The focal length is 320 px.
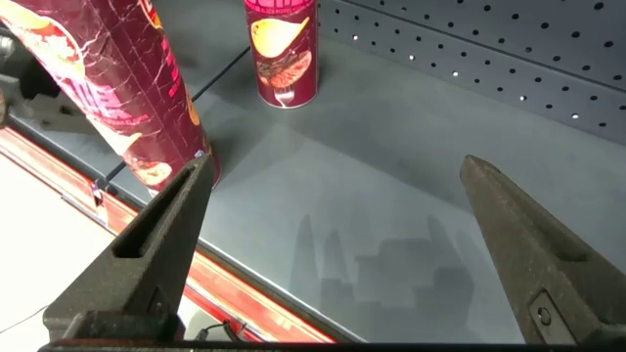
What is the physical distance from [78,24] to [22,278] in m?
1.430

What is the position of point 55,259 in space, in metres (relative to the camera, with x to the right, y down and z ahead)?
(-0.922, 0.286, 1.163)

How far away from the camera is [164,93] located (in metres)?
0.177

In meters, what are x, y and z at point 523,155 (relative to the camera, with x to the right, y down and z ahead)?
(0.205, -0.023, 0.310)

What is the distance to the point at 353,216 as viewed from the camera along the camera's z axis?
271 mm

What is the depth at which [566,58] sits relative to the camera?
29.1cm

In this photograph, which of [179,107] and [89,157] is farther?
[89,157]

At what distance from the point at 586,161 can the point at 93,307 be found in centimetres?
39.4

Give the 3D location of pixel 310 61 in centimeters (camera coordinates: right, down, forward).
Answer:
(-0.1, -11.0, 29.7)

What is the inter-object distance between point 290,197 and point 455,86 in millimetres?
230

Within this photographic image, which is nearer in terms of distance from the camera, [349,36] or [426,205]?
[426,205]

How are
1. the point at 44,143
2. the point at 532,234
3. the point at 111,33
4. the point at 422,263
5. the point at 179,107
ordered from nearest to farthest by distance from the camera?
the point at 532,234 → the point at 111,33 → the point at 179,107 → the point at 422,263 → the point at 44,143

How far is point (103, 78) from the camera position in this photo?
0.493 ft

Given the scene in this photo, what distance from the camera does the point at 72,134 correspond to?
1.040 feet

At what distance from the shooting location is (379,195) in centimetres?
28.3

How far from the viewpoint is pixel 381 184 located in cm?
28.9

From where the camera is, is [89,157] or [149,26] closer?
[149,26]

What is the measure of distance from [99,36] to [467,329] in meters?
0.275

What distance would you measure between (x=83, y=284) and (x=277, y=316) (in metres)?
0.181

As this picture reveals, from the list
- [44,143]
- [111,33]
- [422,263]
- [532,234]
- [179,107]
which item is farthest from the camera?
[44,143]

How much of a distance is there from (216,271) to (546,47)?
0.350 metres

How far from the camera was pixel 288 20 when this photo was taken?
25.2cm

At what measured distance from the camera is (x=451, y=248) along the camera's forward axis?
259mm
